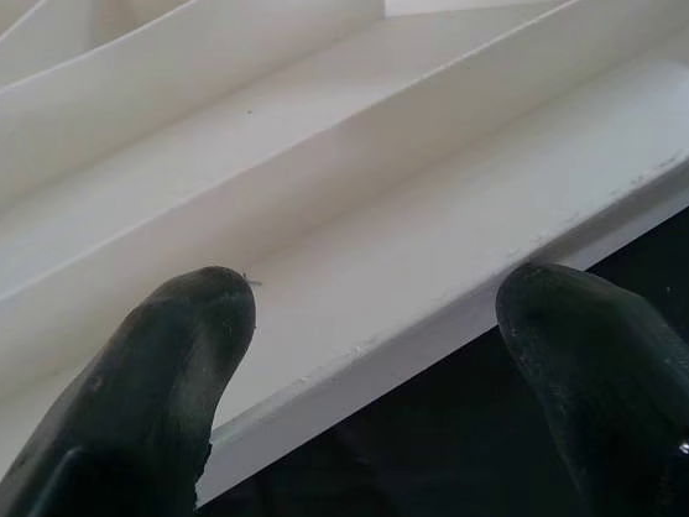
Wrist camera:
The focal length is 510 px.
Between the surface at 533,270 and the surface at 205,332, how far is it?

Just about 6.5 cm.

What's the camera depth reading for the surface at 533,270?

The camera is 10.3 cm from the surface at 533,270.

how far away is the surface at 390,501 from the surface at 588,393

The distance is about 6.5 cm.

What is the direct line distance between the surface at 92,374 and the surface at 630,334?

They're about 6.9 cm apart.

